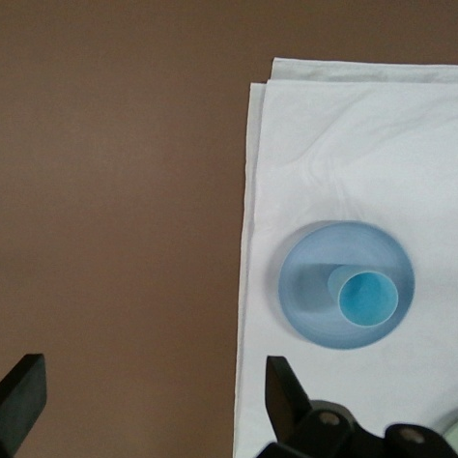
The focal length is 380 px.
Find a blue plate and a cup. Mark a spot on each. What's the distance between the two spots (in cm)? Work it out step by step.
Blue plate: pixel (327, 246), depth ≈ 56.5 cm
Cup: pixel (365, 297), depth ≈ 53.7 cm
Difference across the image ≈ 8.5 cm
Depth difference = 56.5 - 53.7 = 2.8 cm
Straight-line distance = sqrt(difference across the image^2 + depth difference^2) = sqrt(8.5^2 + 2.8^2) = 8.9 cm
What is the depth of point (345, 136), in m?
0.546
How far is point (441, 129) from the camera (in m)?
0.532
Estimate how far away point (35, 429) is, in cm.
66.2
